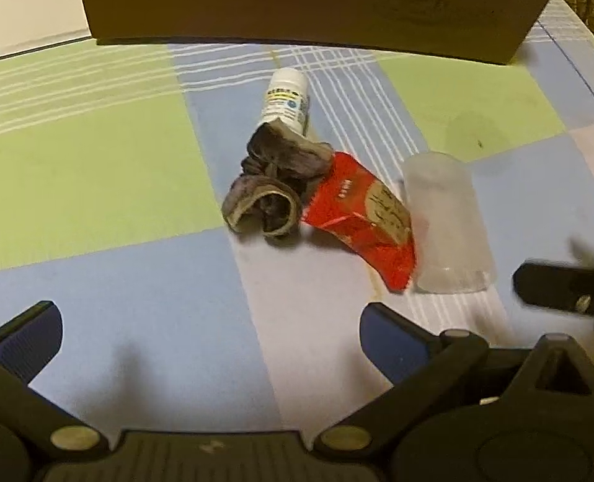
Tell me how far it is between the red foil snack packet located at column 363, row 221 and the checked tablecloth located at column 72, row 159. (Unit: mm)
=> 174 millimeters
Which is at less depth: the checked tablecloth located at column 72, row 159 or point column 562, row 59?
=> The checked tablecloth located at column 72, row 159
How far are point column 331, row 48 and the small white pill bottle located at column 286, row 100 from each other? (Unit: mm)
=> 94 millimeters
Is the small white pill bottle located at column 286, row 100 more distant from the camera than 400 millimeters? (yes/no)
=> No
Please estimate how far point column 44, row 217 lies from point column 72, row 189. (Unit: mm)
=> 23 millimeters
